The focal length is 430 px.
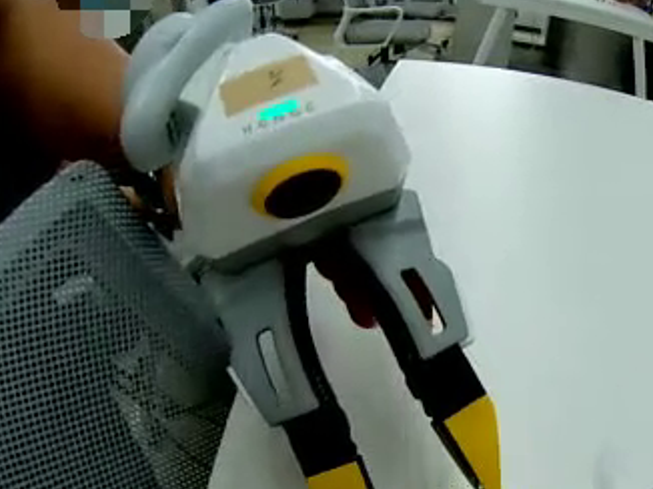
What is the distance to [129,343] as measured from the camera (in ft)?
0.727

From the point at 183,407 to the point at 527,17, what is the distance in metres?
4.576

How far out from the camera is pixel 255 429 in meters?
0.230

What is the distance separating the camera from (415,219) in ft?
0.526

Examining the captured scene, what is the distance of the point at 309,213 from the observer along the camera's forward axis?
129 mm

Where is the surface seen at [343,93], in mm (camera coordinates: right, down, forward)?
(3, -39, 105)

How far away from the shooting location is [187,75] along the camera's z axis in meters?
0.112

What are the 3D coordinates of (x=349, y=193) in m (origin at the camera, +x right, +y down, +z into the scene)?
(0.007, -0.016, 0.133)

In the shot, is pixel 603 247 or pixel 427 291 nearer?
pixel 427 291

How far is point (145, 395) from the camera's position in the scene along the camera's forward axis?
0.222 meters

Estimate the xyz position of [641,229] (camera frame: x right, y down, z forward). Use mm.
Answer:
(289, -24, 314)

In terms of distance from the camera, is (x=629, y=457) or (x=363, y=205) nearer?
(x=363, y=205)

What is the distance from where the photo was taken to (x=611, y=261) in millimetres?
288

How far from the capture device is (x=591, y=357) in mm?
228

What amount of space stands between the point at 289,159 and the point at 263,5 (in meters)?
4.100

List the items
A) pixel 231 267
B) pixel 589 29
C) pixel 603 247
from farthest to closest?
1. pixel 589 29
2. pixel 603 247
3. pixel 231 267

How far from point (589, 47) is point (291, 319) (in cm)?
292.7

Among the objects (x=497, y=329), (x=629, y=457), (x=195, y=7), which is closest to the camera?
(x=629, y=457)

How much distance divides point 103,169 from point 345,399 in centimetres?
19.5

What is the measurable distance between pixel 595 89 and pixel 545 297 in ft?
1.722

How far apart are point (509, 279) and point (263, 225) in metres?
0.222

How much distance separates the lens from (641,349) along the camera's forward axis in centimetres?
22.3

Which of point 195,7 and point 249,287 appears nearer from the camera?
point 249,287
